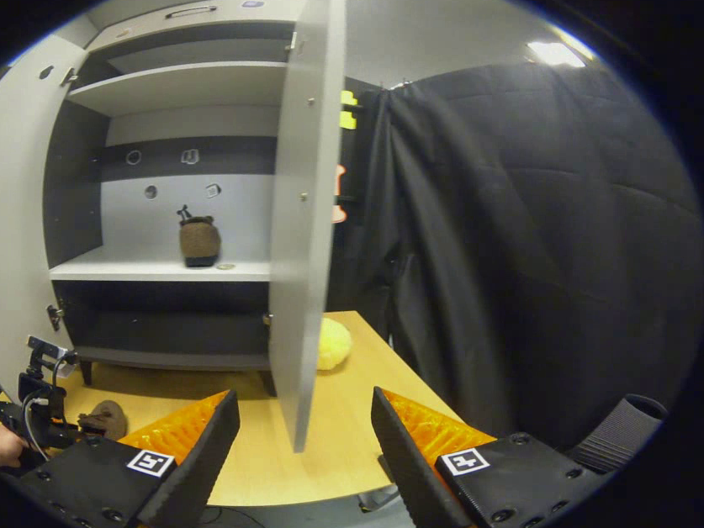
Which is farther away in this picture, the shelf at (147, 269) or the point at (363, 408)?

the point at (363, 408)

